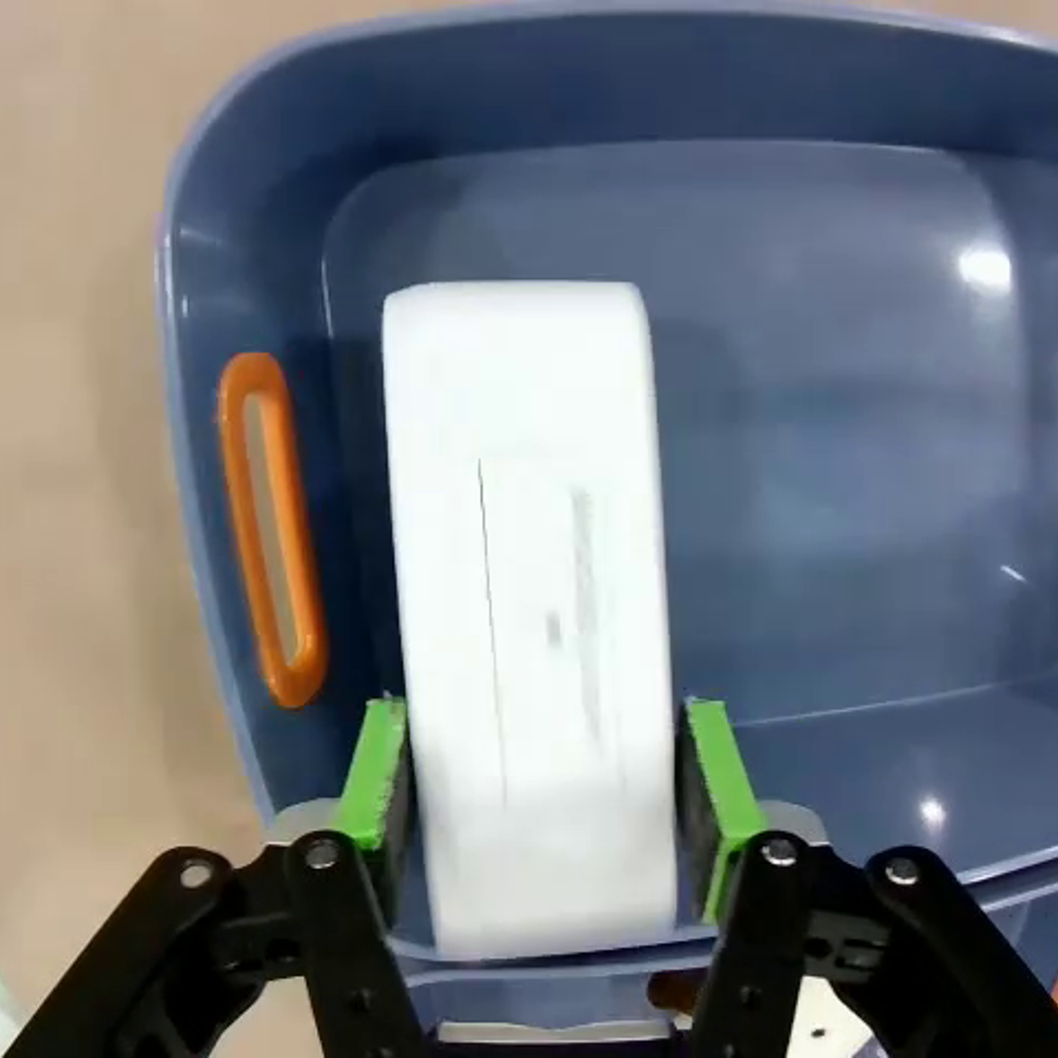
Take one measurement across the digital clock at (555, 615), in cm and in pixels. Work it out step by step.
Real size ≈ 4.5 cm
Edges: (399, 625), (667, 609)
Size in pixels = √((667 - 399)² + (625 - 609)²) = 268 px
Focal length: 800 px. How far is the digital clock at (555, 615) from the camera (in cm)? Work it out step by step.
Depth = focal length · real size / size in pixels = 800 · 4.5 / 268 = 13.4 cm
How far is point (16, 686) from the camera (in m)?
0.264
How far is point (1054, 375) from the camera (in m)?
0.221
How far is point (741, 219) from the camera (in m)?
0.213
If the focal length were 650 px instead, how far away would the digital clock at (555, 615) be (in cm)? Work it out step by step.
Depth = focal length · real size / size in pixels = 650 · 4.5 / 268 = 10.9 cm
